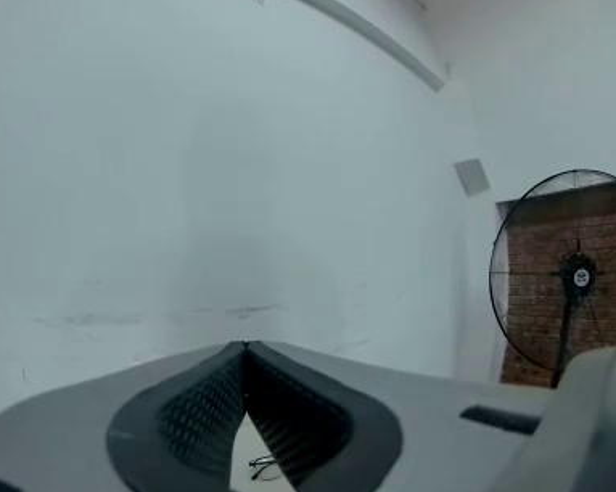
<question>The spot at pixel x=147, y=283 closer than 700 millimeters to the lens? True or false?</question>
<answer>True</answer>
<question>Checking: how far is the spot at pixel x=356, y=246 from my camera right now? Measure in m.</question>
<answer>0.729 meters</answer>
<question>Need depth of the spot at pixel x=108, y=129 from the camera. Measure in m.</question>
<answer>0.330 meters</answer>
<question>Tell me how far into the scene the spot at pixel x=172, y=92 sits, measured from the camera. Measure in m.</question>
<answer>0.410 meters</answer>
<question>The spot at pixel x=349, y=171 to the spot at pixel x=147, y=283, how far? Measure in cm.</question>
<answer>62.6 centimeters</answer>
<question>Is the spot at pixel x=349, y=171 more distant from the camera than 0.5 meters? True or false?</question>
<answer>True</answer>
